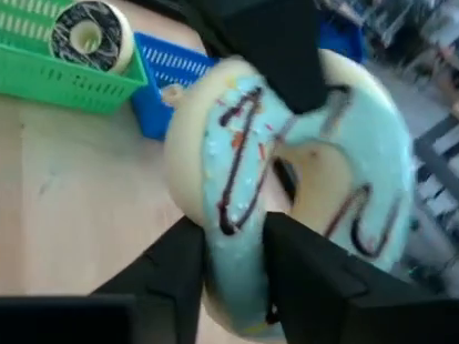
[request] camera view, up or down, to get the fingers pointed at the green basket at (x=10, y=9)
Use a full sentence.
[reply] Seen from the hand camera, aiming at the green basket at (x=10, y=9) calls for a shift up.
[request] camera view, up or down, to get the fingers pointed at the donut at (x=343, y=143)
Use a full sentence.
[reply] Seen from the hand camera, aiming at the donut at (x=343, y=143) calls for a shift up.
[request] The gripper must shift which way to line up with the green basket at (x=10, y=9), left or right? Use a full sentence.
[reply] Relative to the end effector, the green basket at (x=10, y=9) falls on the left.
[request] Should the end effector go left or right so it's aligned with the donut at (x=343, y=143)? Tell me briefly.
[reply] The donut at (x=343, y=143) is positioned to the gripper's right.
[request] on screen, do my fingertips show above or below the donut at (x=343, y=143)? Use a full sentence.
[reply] In the frame, the fingertips are below the donut at (x=343, y=143).
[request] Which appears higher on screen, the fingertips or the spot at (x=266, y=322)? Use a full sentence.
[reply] The fingertips are higher in the 2D image.
